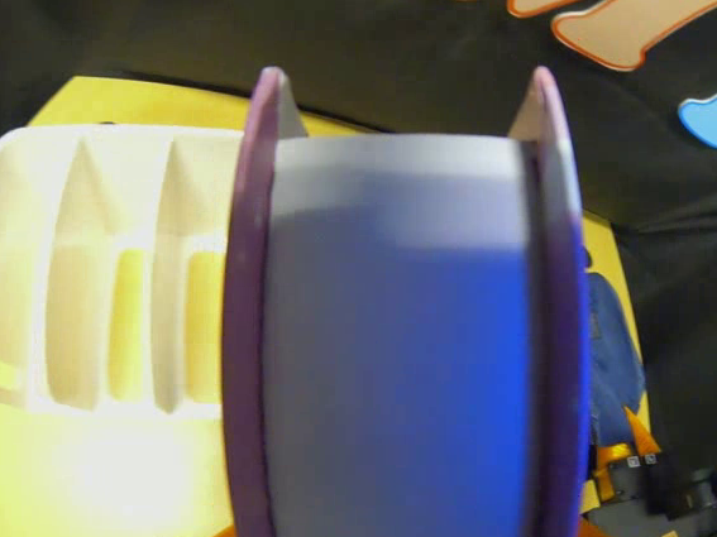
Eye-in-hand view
The estimated depth of the surface at [105, 128] from the camera is 28 cm.
The estimated distance from the surface at [409, 421] to the surface at [105, 128] is 35 cm.
The depth of the surface at [318, 466] is 6 cm.
The camera depth at the surface at [447, 193] is 7 cm.
